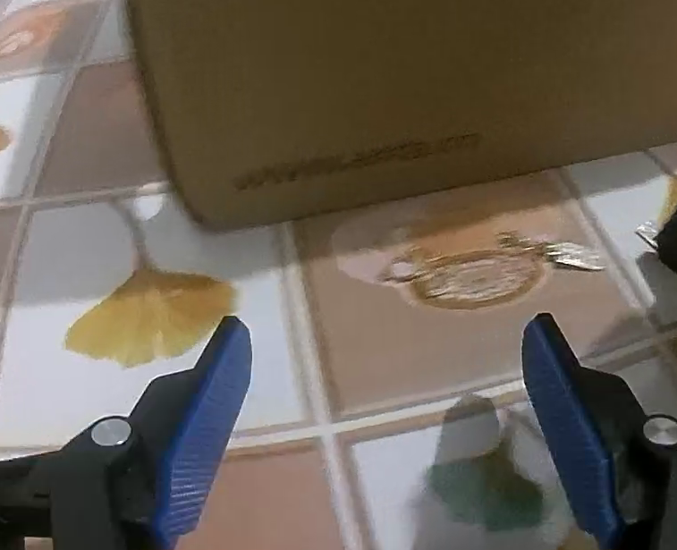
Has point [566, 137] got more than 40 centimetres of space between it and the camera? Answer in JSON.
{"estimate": false}

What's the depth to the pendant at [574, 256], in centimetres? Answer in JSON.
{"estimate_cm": 17.1}

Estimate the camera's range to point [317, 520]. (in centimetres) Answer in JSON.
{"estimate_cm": 12.4}

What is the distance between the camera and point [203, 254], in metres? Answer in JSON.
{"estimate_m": 0.176}

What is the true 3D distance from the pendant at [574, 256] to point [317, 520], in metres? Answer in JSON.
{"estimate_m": 0.116}

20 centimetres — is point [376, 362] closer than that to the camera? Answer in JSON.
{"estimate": true}

